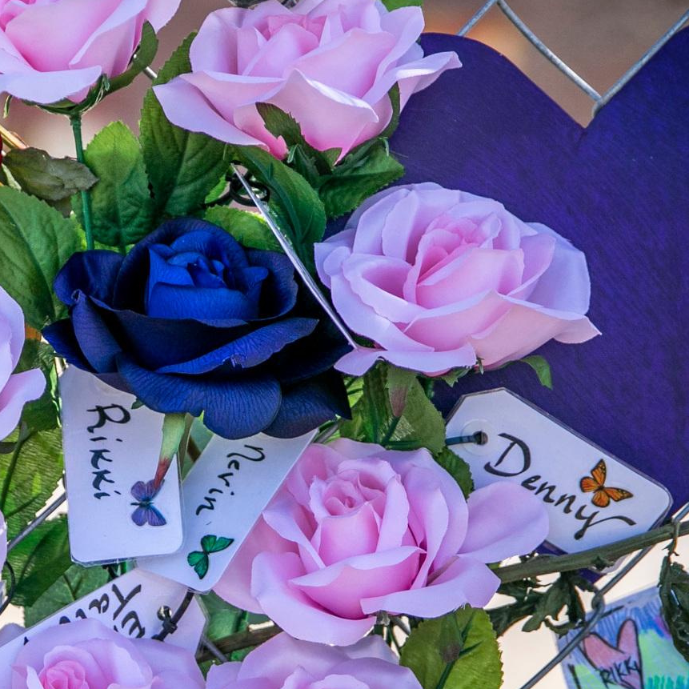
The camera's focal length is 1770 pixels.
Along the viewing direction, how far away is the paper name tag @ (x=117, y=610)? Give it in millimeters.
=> 543
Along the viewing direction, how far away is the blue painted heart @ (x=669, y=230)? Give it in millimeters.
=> 601
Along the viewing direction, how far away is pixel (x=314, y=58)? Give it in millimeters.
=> 543
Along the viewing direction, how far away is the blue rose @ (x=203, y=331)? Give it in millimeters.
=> 509
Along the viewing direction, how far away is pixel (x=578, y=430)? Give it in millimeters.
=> 593
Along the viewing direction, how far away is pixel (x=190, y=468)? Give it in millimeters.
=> 554
